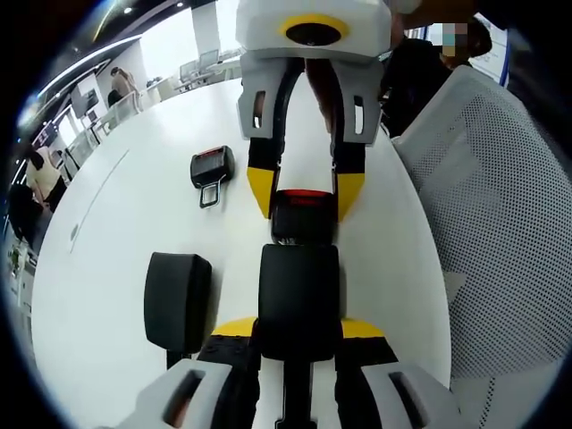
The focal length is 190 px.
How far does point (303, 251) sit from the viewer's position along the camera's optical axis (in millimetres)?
122

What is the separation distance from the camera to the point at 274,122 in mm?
128

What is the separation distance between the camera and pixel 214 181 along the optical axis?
7.58 inches

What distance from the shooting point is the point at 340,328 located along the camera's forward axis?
0.304 feet

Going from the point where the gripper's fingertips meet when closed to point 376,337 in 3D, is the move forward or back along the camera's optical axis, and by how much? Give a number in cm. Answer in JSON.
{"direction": "back", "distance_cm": 3.9}

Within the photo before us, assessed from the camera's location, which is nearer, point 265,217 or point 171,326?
point 171,326

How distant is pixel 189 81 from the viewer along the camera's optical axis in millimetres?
2308

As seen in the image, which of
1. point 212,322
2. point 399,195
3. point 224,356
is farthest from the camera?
point 399,195

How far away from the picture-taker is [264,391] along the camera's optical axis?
0.097 metres

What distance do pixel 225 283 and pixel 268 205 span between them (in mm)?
76

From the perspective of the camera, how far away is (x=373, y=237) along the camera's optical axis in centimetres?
16.2

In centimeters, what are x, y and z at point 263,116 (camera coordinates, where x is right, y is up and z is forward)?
(-2.5, 8.4, 12.4)

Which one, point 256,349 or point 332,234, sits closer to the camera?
point 256,349

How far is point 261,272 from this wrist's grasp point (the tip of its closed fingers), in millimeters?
40

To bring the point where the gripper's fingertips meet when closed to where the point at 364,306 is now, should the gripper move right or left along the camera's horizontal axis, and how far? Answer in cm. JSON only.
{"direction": "right", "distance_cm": 4.9}

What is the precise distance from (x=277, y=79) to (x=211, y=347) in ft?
0.548

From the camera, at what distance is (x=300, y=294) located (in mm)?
111

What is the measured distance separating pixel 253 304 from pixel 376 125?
16.0cm

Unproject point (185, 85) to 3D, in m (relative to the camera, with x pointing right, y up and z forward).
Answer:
(-2.080, 2.693, 2.362)

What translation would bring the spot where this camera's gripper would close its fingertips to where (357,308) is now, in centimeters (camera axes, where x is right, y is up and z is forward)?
(4.3, -0.2, 1.5)

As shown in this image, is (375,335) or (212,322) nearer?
(375,335)

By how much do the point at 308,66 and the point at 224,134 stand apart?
18.6cm

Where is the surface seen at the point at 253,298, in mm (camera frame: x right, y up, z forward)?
(-33, -53, 136)

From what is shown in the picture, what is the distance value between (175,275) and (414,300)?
0.620 feet

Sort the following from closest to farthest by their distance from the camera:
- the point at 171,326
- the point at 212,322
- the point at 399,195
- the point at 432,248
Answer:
the point at 171,326 → the point at 212,322 → the point at 432,248 → the point at 399,195

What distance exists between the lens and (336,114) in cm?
12.1

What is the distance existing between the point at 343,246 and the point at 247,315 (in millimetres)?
96
